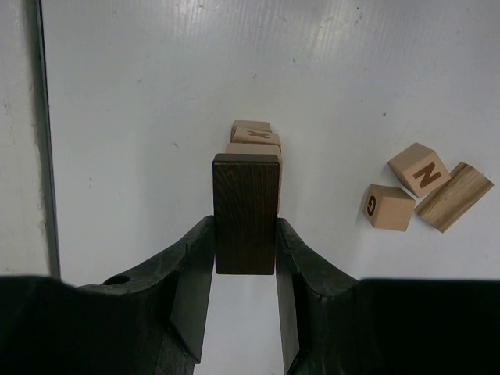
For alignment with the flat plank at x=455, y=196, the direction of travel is right.
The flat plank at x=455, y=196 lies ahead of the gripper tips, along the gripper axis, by 8.4 centimetres.
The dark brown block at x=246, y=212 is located 0.7 centimetres from the end effector's fingertips.
